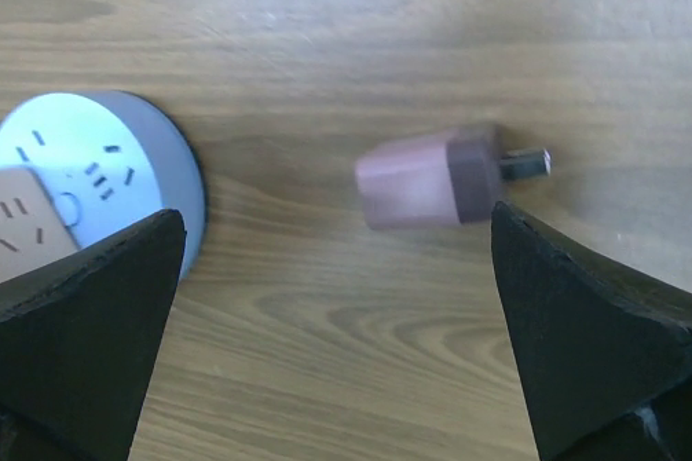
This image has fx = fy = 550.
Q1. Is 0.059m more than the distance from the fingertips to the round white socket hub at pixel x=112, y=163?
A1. No

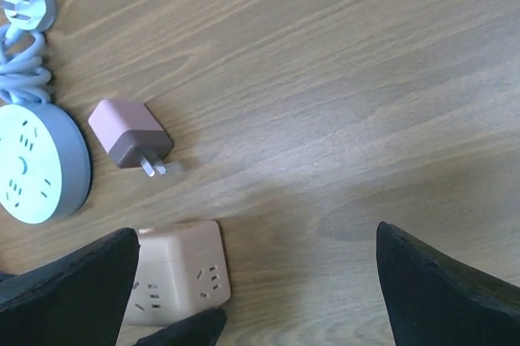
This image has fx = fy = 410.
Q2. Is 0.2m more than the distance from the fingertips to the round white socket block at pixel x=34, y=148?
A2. No

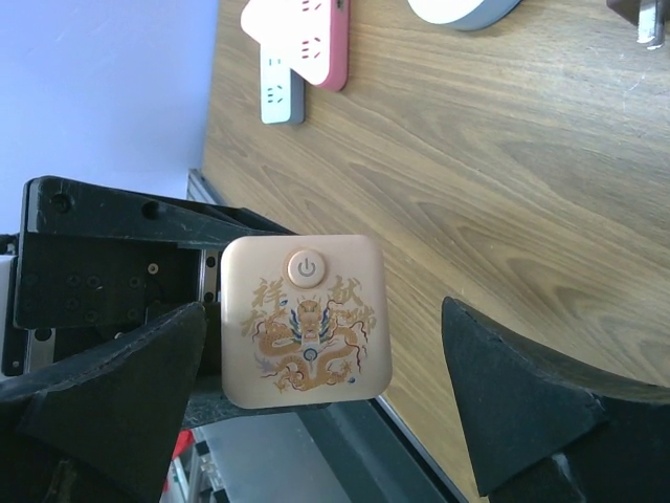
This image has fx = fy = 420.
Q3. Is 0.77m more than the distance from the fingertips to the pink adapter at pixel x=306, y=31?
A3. Yes

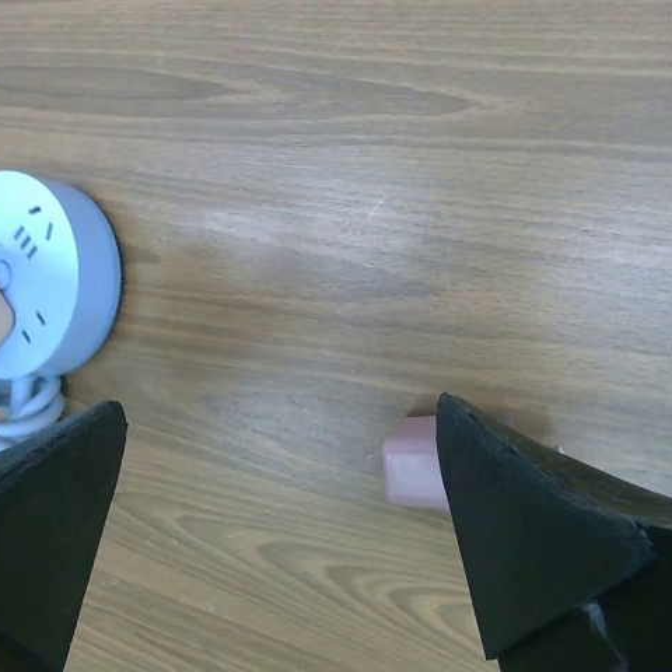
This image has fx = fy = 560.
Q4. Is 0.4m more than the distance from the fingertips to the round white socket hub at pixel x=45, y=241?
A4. Yes

